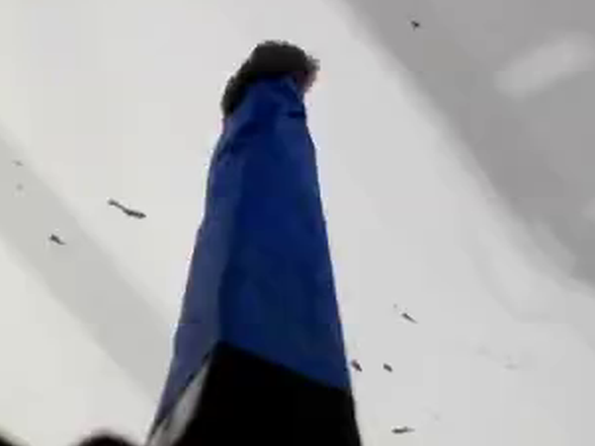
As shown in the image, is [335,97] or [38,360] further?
[38,360]

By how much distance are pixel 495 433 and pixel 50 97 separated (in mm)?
144

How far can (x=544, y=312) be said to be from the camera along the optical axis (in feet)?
0.749

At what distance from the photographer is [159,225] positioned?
25.6cm

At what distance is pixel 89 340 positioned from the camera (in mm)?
304

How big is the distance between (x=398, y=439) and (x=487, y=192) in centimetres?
9.9

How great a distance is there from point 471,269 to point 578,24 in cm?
7.0

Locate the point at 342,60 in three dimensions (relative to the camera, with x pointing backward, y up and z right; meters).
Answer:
(-0.200, 0.034, 0.010)

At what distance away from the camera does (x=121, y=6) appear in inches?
8.23

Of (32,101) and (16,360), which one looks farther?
(16,360)

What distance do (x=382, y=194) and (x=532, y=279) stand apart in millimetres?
38

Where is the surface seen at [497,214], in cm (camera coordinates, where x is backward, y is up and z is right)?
(-21.4, 0.2, 4.3)

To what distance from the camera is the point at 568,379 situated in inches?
9.44

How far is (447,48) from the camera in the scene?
190mm

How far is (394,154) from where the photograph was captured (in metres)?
0.213

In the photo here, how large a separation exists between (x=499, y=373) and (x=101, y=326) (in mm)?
120

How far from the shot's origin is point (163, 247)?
10.29 inches

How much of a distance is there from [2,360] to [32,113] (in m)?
0.121

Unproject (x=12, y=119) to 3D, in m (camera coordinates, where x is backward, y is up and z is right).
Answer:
(-0.247, 0.027, -0.074)

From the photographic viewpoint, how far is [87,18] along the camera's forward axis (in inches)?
8.45

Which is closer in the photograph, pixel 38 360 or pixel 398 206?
pixel 398 206
